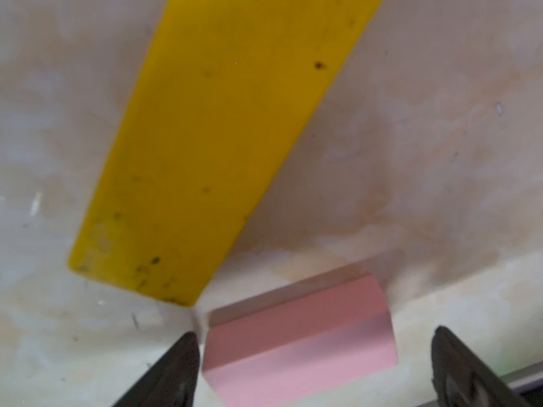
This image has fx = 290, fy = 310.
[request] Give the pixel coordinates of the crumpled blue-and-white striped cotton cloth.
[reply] No crumpled blue-and-white striped cotton cloth in this image.
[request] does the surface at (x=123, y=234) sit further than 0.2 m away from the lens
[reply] No.
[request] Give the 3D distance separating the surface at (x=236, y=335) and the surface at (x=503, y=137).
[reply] 0.102 m.
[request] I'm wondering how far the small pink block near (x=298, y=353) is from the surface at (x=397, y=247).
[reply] 0.046 m.
